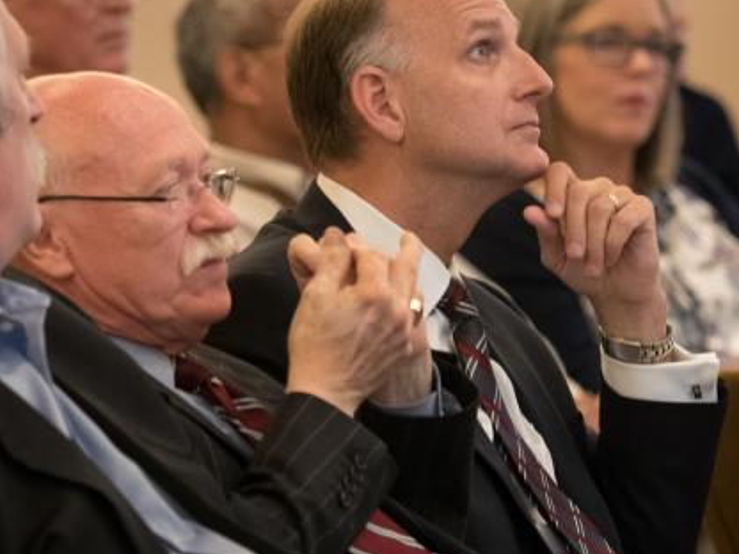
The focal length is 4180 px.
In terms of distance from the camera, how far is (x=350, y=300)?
176 inches

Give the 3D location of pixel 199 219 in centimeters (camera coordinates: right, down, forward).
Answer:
(-20, -7, 493)

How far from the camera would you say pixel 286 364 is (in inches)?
206

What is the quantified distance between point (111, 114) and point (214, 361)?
37 centimetres

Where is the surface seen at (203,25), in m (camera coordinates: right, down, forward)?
(-0.36, -0.55, 9.17)

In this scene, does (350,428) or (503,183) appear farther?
(503,183)

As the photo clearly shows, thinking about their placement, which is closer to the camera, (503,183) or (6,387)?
(6,387)

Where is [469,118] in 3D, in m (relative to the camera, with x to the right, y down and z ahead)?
(0.13, -0.21, 5.60)

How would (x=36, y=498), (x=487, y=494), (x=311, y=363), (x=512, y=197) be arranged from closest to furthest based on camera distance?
(x=36, y=498)
(x=311, y=363)
(x=487, y=494)
(x=512, y=197)

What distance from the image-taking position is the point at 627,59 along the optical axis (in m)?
9.10

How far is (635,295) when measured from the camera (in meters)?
5.67

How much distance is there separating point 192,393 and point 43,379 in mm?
899

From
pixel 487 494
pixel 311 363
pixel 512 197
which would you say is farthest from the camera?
pixel 512 197

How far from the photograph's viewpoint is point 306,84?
5.75 metres

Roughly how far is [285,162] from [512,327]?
3007mm

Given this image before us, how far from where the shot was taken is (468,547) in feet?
16.1

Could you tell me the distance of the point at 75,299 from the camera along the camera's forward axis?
4830mm

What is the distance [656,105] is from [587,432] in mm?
3264

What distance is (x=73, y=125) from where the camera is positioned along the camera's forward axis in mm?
4873

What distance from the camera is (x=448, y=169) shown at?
5598 mm

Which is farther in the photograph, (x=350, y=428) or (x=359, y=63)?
(x=359, y=63)

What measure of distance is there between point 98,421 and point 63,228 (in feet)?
2.17

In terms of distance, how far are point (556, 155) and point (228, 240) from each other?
396 cm
